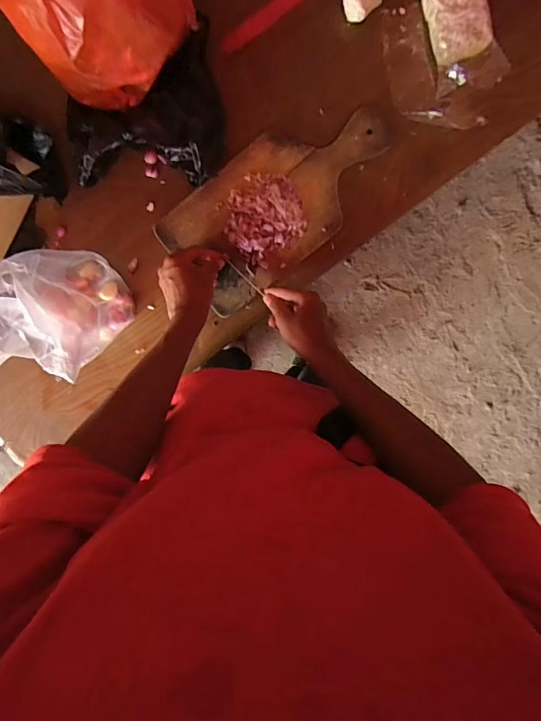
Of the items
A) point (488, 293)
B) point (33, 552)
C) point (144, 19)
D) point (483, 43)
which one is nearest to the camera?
point (33, 552)

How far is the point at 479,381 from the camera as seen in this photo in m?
1.40

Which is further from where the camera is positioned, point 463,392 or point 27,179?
point 463,392

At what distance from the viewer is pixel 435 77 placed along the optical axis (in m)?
0.58

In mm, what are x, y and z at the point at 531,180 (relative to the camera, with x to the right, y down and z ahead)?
(793, -548, 1292)

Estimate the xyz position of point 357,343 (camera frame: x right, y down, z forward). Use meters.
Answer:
(0.280, -0.054, 1.367)

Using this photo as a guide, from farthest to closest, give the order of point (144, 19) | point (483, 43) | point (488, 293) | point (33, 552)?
1. point (488, 293)
2. point (483, 43)
3. point (144, 19)
4. point (33, 552)

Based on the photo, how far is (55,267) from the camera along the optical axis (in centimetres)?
54.0

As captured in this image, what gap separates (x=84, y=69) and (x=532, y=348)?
1.42m

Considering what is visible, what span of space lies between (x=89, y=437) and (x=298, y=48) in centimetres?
57.5

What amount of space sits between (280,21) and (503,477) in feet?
4.71

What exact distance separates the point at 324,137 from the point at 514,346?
1.09m

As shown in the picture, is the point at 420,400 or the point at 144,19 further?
the point at 420,400

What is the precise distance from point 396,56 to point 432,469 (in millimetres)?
555

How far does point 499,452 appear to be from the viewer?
143.3cm

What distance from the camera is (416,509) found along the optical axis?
0.28 m

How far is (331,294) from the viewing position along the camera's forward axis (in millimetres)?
1329

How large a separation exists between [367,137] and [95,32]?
1.162 feet

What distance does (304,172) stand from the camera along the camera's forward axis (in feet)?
1.94

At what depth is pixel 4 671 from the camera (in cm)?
14.9

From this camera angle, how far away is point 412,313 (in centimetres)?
135.5

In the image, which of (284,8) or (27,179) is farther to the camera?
(284,8)

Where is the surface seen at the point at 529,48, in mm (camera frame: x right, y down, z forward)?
(354, -428, 583)
